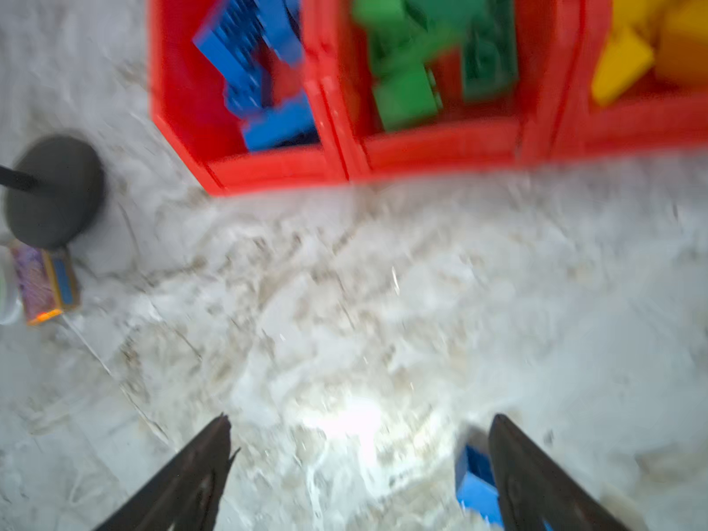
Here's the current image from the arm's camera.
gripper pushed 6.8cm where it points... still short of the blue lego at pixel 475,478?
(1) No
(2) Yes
(1)
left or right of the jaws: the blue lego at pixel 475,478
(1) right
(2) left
(1)
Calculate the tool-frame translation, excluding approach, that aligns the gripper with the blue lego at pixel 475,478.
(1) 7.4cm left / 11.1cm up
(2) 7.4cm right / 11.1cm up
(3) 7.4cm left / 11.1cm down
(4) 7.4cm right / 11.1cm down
(4)
